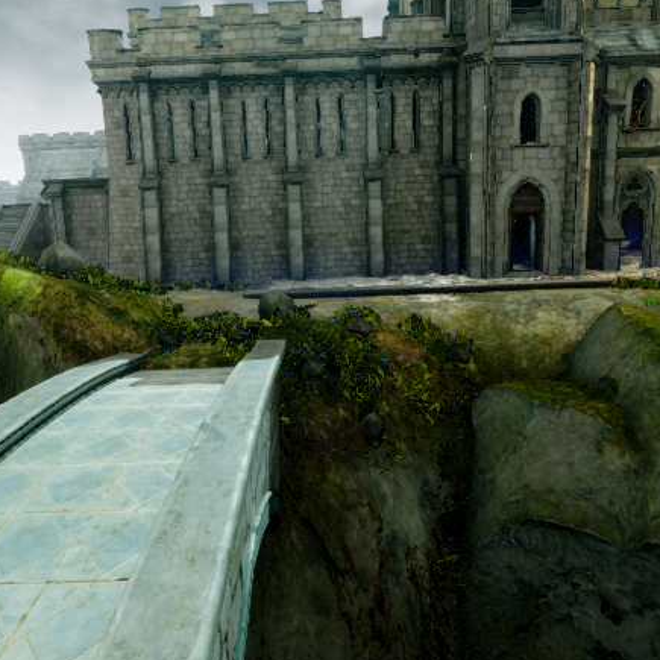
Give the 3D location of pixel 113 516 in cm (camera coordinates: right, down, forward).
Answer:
(-221, 186, 504)

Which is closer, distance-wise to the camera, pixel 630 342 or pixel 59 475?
pixel 59 475

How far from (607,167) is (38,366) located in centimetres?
2114

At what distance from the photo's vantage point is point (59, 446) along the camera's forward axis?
6409 millimetres

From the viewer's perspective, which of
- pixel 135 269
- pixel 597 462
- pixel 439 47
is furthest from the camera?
pixel 135 269

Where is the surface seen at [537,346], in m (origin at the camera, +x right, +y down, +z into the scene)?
(5.76, 0.39, 13.94)

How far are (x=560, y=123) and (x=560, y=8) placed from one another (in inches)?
168

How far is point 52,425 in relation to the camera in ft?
23.2

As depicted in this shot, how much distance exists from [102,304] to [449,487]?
9520 millimetres

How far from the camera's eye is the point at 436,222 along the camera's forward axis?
2124 cm

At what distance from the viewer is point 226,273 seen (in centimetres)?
2073

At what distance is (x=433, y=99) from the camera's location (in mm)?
20096

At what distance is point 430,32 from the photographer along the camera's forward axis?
1921 centimetres

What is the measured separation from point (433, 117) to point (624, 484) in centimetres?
1599

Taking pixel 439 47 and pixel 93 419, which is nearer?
pixel 93 419

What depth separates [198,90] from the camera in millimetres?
19626

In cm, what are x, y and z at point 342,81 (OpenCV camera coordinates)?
(50, -1063, 1973)

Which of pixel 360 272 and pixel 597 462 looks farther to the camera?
pixel 360 272

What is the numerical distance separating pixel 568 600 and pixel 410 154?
16524 mm

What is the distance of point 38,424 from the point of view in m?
6.89

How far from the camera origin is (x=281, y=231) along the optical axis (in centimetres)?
2109

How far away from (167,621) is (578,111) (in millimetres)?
20790

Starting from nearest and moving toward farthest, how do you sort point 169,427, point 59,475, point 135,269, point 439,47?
1. point 59,475
2. point 169,427
3. point 439,47
4. point 135,269
